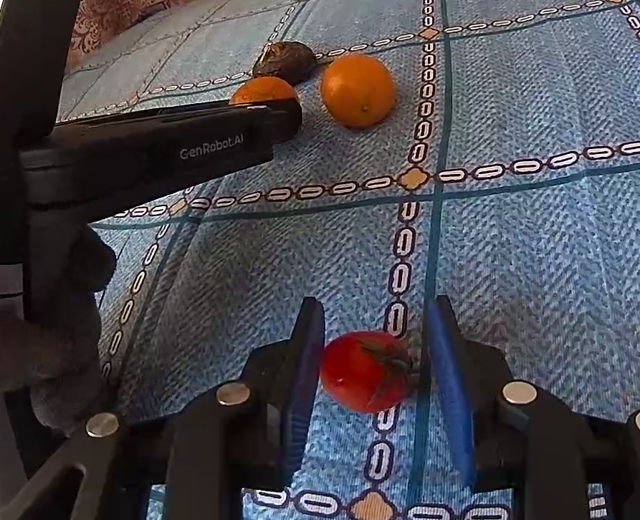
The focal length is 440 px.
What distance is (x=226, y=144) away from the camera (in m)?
0.128

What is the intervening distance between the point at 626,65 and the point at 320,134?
0.165m

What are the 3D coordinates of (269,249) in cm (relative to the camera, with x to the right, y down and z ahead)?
(-2.1, -0.4, 18.4)

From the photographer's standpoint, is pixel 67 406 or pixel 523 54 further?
pixel 523 54

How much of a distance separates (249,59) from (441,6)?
150 millimetres

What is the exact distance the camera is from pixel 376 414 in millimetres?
130

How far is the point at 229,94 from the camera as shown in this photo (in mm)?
291

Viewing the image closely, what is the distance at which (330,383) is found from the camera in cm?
12.4

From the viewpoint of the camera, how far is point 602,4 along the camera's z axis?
195mm

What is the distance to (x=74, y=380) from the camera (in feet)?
0.452

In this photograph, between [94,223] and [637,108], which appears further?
[94,223]

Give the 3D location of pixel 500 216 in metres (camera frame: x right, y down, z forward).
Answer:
(0.066, -0.015, 0.152)

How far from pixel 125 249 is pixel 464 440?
20.5 cm

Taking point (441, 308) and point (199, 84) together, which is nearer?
point (441, 308)

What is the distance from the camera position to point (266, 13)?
14.42 inches

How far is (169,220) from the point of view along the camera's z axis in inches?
8.80

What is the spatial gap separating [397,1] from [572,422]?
1.040 feet

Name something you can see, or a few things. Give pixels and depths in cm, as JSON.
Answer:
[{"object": "small red tomato", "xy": [368, 370], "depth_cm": 12.0}]
